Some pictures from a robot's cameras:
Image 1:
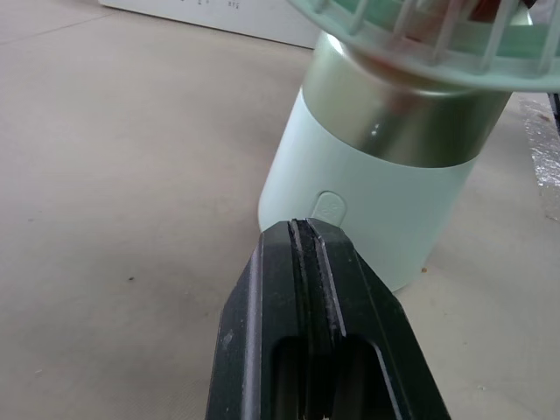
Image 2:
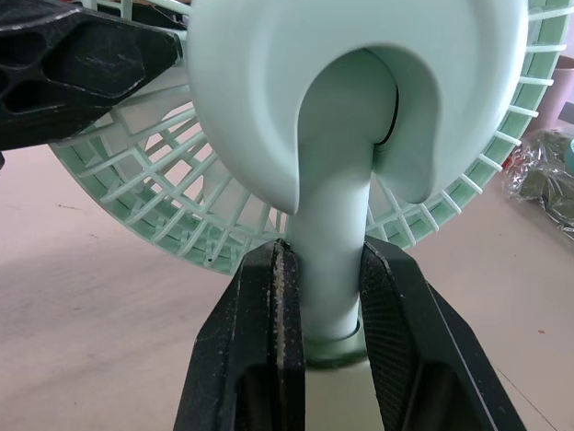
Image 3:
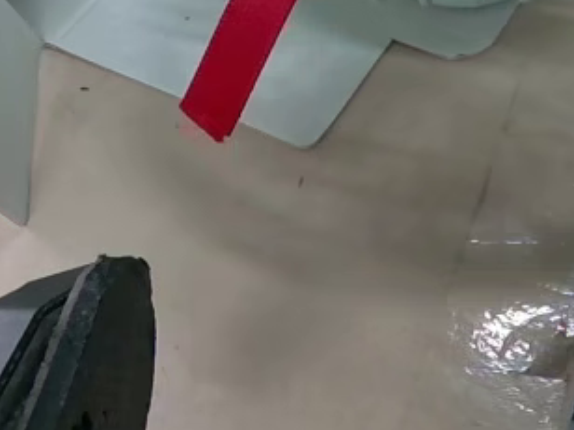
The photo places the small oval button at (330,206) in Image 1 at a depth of 113 millimetres.
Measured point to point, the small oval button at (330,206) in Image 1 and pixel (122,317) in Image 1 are 75 millimetres apart.
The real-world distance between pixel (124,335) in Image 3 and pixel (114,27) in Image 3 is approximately 119 millimetres.
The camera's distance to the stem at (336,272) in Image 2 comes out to 85 millimetres.
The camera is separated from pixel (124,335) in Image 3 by 88 millimetres.
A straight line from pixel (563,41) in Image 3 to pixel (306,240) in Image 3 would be 74 millimetres long.
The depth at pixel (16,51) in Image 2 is 63 millimetres.
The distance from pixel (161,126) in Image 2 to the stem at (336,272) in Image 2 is 61 millimetres.
